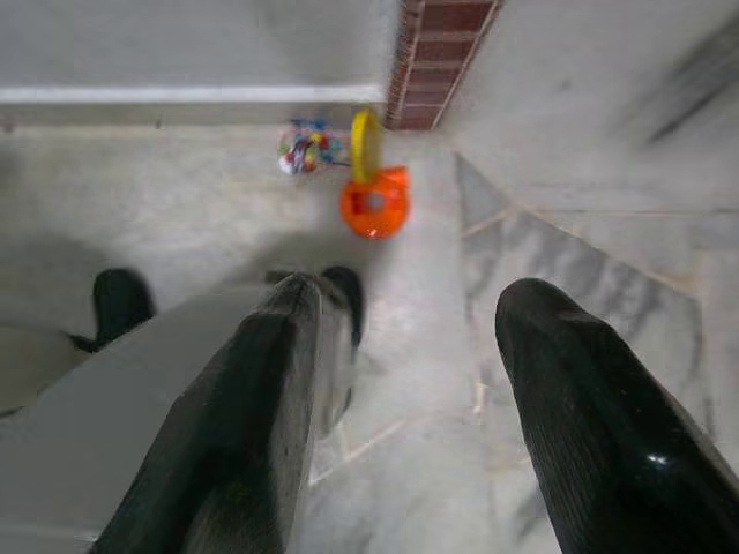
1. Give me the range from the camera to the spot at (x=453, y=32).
33.7 centimeters.
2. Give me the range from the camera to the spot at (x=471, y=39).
35.3 centimeters.
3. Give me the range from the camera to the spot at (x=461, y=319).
64.5 centimeters.
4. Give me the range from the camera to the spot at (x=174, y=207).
63.7 centimeters.
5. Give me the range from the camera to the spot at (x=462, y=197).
63.6 centimeters.
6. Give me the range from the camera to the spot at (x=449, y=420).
64.9 centimeters.
